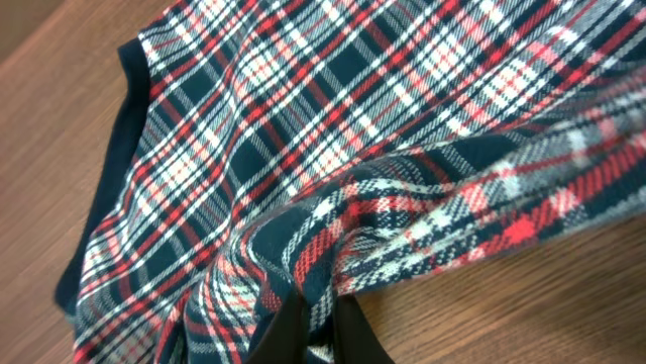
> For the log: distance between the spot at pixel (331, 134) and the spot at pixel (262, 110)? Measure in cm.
roughly 4.8 centimetres
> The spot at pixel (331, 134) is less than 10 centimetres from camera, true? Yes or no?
no
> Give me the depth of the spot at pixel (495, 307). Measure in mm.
Somewhere near 175 millimetres.
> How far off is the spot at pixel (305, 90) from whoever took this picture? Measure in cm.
The spot at pixel (305, 90) sits about 20.9 centimetres away.
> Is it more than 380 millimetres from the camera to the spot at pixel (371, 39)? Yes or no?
no
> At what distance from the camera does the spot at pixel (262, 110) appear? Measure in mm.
The spot at pixel (262, 110) sits about 213 millimetres away.
